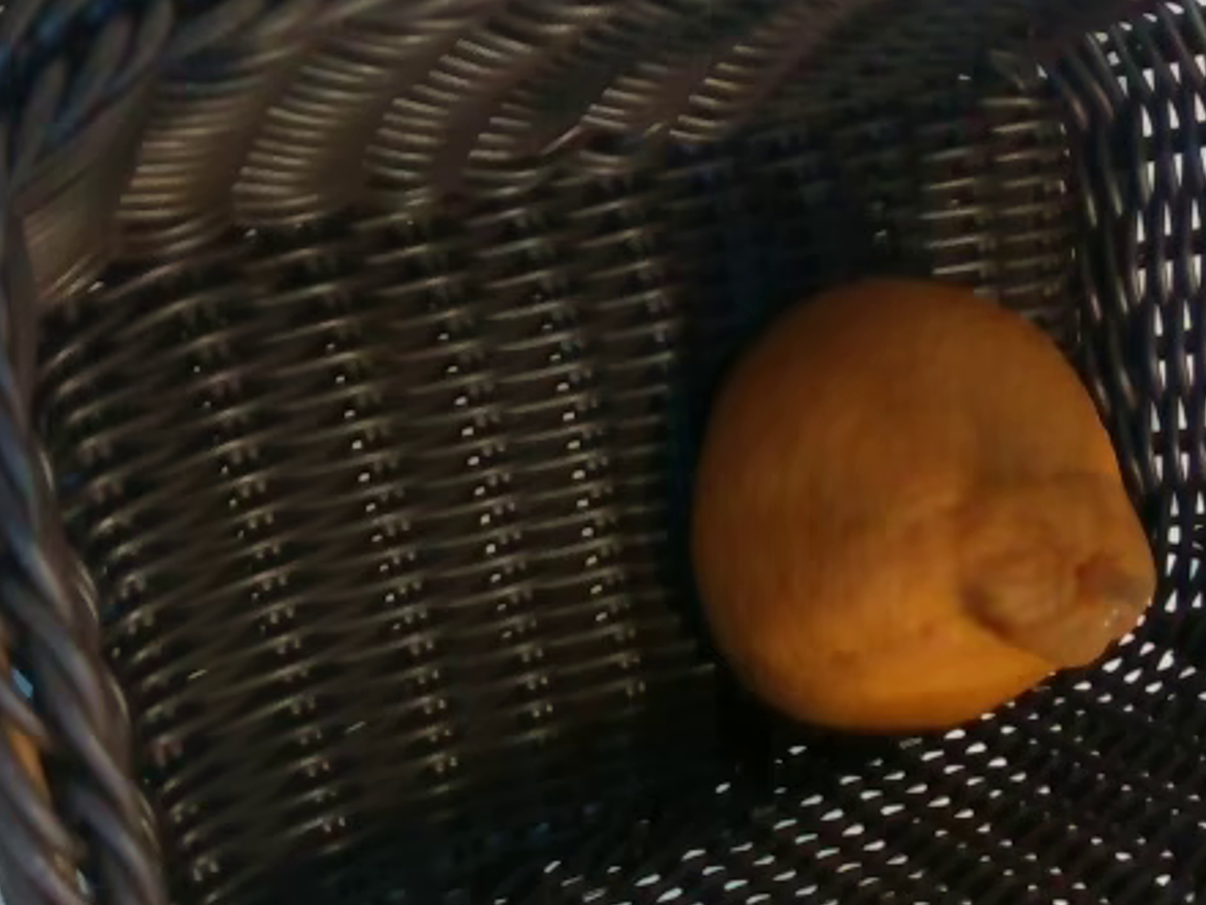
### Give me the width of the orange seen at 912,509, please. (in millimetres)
54 millimetres.

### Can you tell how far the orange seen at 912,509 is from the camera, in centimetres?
16.6 centimetres.

